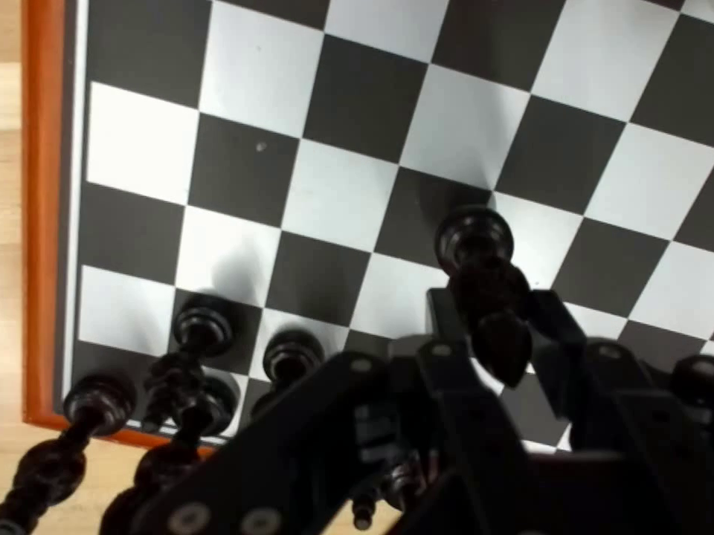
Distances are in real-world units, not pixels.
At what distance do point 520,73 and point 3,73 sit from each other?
20.4 centimetres

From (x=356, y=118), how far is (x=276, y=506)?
155mm

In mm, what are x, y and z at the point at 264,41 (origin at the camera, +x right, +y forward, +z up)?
(-33, 198, 81)

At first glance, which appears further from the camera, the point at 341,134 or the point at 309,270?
the point at 309,270

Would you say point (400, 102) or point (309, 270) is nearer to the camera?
point (400, 102)

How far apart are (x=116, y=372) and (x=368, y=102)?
176mm

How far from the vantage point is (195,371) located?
0.213 meters

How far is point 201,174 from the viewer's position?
223 millimetres

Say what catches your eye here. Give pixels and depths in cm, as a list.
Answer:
- chessboard [42, 222]: 24.5 cm

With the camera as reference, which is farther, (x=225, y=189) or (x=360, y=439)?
(x=225, y=189)

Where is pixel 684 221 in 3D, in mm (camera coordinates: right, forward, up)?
(135, 215, 19)

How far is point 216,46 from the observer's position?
0.201 metres

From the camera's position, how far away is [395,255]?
23.2 centimetres

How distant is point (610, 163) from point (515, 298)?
89mm

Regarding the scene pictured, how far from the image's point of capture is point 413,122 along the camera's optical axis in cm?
20.7

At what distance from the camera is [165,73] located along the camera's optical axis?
206 mm

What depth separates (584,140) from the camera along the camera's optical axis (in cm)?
20.5

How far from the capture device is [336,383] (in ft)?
0.369
